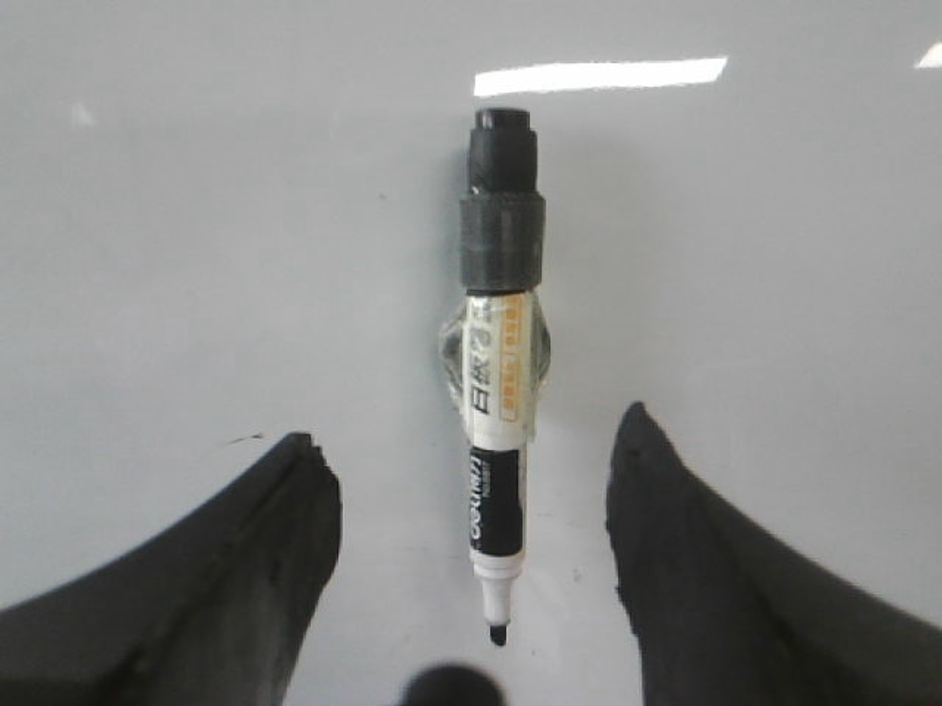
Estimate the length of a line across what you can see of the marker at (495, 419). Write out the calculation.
Physical span ≈ 13.8 cm
Edge pixels: (495, 109), (495, 643)
Span in the image = 643 - 109 = 534 px
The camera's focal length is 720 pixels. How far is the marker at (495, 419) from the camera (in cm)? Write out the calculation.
Depth = focal length × physical span / span in the image = 720 × 13.8 / 534 = 18.6 cm
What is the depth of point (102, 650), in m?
0.06
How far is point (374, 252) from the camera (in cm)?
18.8
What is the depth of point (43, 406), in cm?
19.4
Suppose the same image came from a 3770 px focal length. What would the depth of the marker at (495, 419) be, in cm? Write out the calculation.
Depth = focal length × physical span / span in the image = 3770 × 13.8 / 534 = 97.4 cm
